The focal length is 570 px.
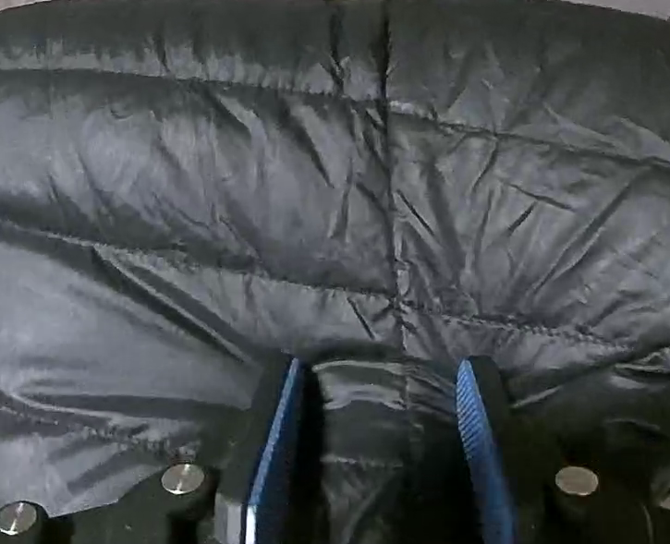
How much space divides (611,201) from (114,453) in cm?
11.9

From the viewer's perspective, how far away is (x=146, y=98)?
0.419 ft

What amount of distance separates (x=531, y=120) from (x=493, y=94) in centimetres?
1.1

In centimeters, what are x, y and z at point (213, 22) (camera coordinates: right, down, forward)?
(-3.3, -6.4, 13.5)

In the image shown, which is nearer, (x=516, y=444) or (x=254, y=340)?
(x=516, y=444)

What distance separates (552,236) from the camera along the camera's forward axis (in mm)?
108

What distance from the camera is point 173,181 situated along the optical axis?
12.3 cm

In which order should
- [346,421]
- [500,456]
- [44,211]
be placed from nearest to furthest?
[500,456], [346,421], [44,211]

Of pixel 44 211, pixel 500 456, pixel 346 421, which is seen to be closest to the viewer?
pixel 500 456

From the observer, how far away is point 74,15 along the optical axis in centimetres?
14.5

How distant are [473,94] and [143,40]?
0.085 meters

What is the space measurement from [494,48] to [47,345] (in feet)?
0.417

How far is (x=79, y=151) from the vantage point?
12.7 centimetres

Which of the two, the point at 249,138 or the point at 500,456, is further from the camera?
the point at 249,138

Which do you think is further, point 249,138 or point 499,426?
point 249,138

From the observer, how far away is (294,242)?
11.9 cm

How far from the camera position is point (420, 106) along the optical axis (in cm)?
11.9

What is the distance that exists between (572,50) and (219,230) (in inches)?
3.63

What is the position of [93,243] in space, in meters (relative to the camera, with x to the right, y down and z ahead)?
(-0.058, -0.006, 0.127)

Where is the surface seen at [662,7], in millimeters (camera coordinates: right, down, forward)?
(193, -155, 269)

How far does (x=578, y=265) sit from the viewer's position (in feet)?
0.348

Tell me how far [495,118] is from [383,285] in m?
0.043

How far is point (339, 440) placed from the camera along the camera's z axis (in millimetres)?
108
